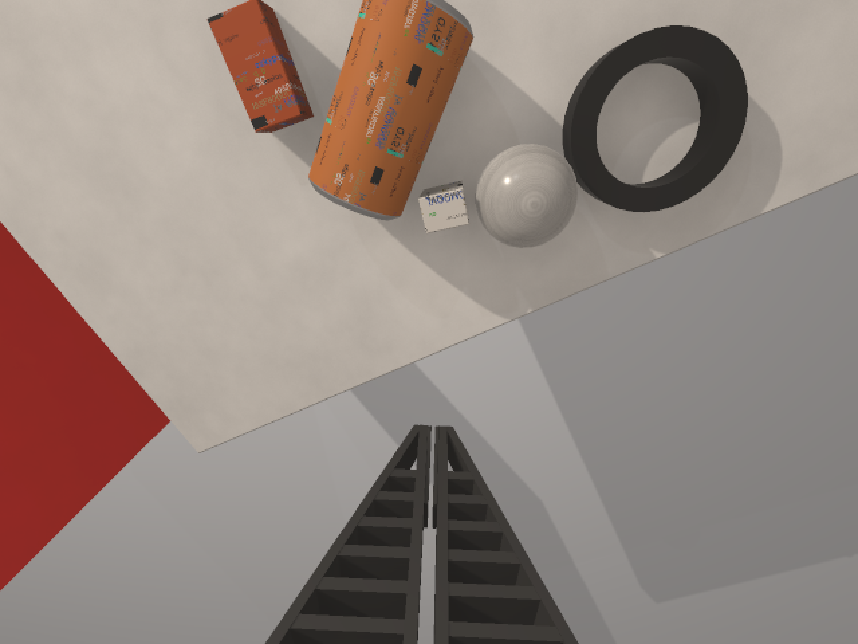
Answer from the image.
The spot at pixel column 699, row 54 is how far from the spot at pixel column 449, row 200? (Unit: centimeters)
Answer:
17 cm
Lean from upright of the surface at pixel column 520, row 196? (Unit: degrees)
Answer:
74 deg
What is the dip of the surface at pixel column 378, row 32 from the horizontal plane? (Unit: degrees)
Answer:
24 deg
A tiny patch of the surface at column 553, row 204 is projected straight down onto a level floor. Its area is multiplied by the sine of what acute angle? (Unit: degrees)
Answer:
68 deg
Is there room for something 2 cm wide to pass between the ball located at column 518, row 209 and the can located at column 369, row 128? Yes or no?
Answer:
yes
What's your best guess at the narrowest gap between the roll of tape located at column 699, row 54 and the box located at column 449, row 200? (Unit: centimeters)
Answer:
7 cm
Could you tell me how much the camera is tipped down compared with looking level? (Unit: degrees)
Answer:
67 deg
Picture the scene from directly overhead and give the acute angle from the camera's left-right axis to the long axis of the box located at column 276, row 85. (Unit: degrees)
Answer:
72 deg
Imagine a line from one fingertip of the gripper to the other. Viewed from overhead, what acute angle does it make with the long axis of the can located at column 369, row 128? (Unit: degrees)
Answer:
68 deg
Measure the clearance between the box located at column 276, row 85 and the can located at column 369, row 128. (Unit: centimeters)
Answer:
2 cm
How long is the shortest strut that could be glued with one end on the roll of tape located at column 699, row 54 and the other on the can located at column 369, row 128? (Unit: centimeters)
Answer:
7 cm
